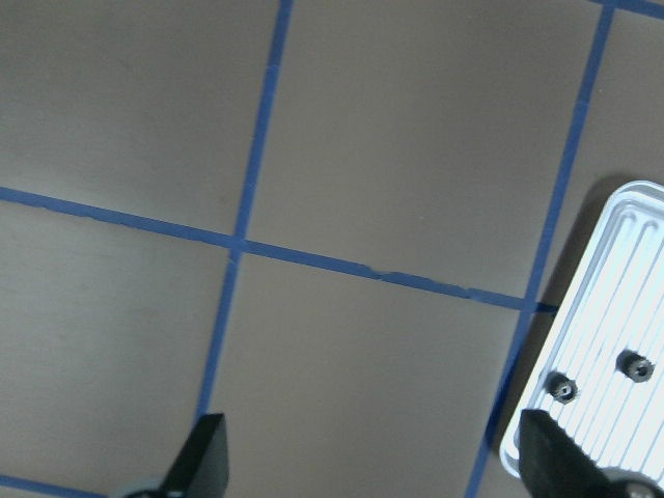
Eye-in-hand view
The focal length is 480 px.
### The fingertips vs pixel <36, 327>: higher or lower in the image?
lower

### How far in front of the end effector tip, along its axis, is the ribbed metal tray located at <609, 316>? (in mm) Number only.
231

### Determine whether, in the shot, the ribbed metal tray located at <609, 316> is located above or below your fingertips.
above

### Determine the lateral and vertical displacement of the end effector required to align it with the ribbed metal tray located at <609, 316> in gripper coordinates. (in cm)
21.1 right / 2.3 down

